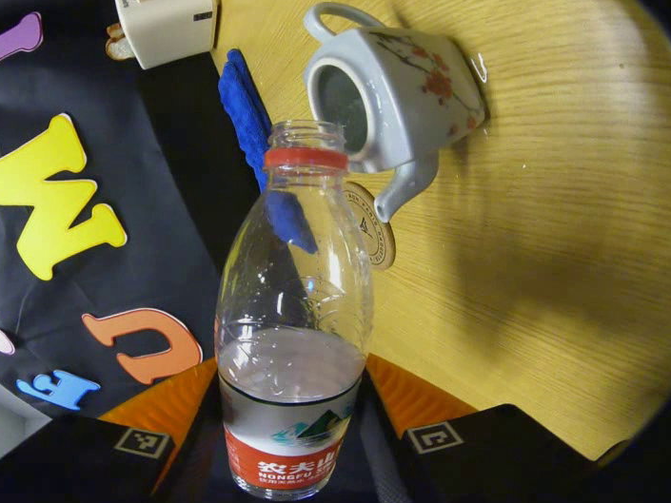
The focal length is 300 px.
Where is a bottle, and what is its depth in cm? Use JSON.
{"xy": [295, 301], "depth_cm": 8.9}
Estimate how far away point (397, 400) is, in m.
0.087
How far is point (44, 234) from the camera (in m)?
0.529
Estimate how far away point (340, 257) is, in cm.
9.3
